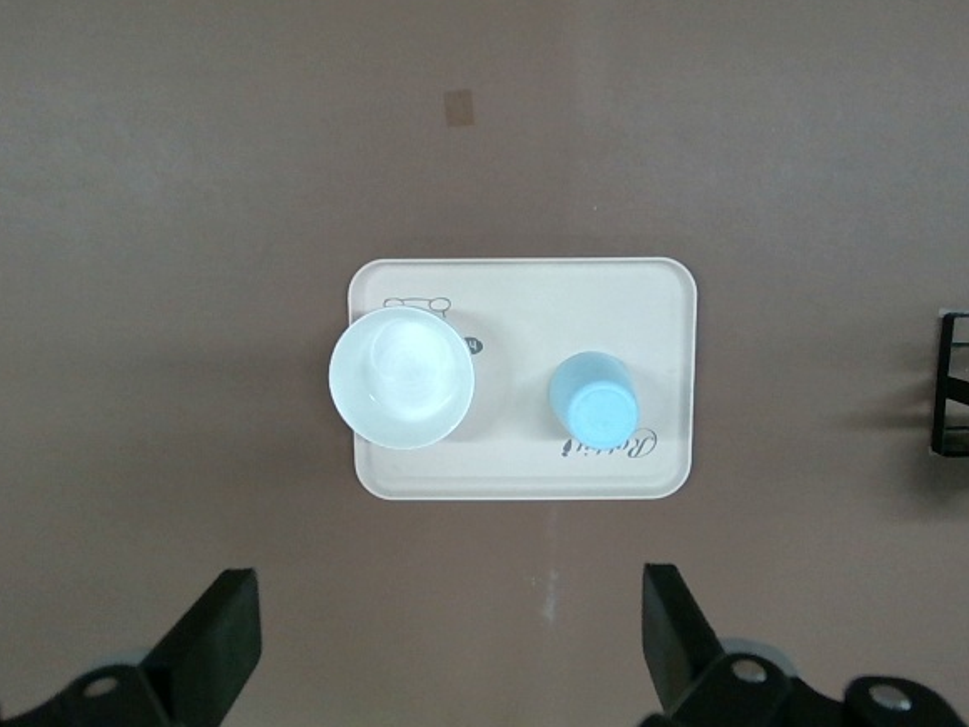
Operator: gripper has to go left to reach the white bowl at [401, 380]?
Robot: Yes.
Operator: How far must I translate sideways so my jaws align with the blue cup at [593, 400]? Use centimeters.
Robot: Right 9 centimeters.
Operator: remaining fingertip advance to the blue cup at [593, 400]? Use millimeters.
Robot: 336 millimeters.
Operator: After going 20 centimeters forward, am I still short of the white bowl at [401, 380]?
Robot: Yes.
